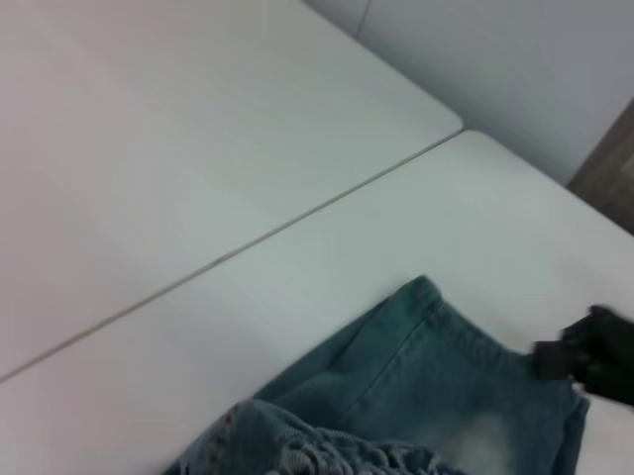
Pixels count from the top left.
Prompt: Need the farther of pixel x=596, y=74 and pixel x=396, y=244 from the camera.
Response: pixel x=596, y=74

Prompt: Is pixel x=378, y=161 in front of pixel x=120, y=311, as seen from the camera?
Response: no

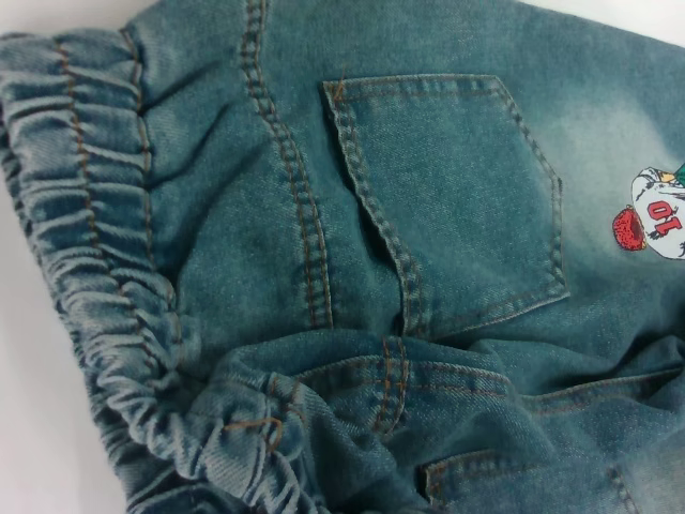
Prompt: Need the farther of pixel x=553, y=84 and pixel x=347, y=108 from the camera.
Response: pixel x=553, y=84

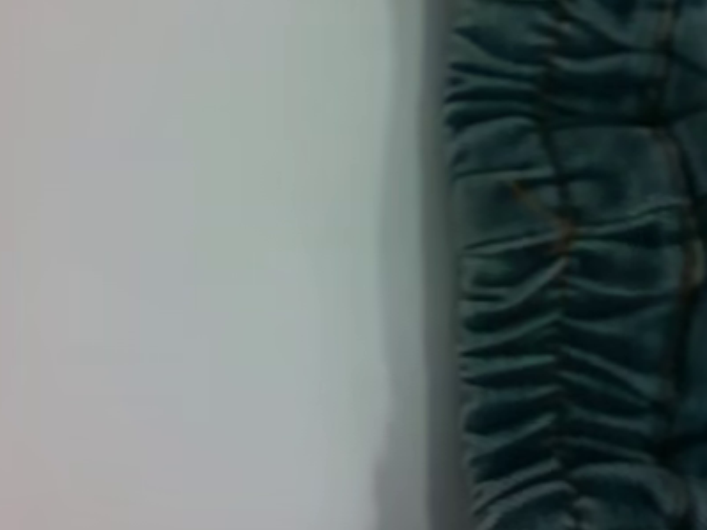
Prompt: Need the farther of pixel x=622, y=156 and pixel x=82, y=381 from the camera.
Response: pixel x=622, y=156

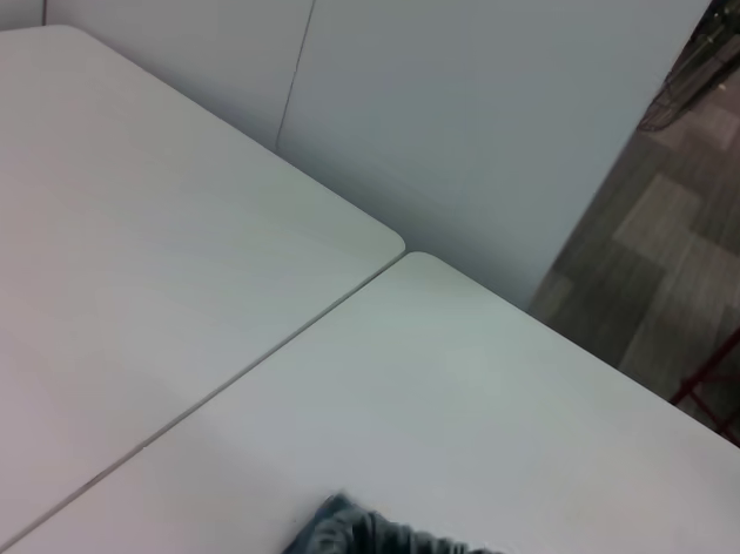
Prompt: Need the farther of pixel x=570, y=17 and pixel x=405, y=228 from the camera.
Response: pixel x=405, y=228

